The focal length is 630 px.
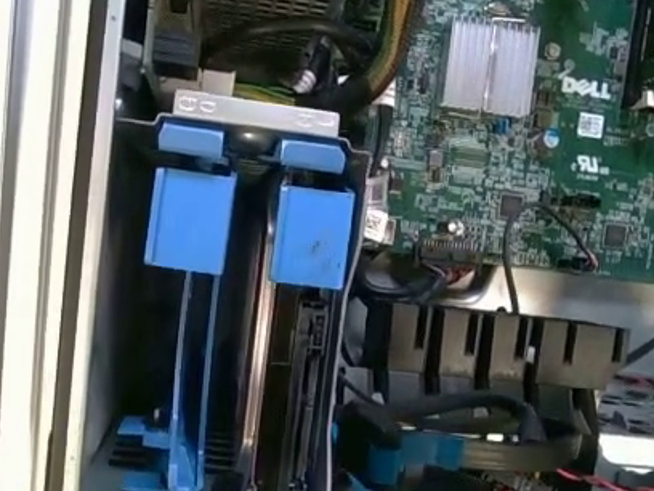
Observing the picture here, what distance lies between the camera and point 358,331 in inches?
12.56

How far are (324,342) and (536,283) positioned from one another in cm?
20.1

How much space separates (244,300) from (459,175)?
170 mm

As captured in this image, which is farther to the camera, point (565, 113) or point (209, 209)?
point (565, 113)

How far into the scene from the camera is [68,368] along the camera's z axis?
0.488ft

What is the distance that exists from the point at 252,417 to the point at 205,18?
16.3cm

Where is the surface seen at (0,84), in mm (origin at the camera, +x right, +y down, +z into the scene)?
(-163, -81, 306)

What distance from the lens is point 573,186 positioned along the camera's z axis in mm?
339

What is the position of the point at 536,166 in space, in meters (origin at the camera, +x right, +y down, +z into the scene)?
(0.105, -0.039, 0.335)

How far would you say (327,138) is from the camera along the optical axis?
176mm

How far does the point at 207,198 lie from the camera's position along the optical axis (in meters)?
0.17

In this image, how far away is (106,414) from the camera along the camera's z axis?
21.6cm

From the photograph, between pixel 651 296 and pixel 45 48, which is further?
pixel 651 296

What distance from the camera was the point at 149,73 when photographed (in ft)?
0.60

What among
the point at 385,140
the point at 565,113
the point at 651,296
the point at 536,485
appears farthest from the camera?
the point at 651,296

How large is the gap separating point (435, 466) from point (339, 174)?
9.8cm

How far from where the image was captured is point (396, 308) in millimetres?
245

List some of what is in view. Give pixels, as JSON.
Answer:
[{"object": "drive cage", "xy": [90, 390]}]
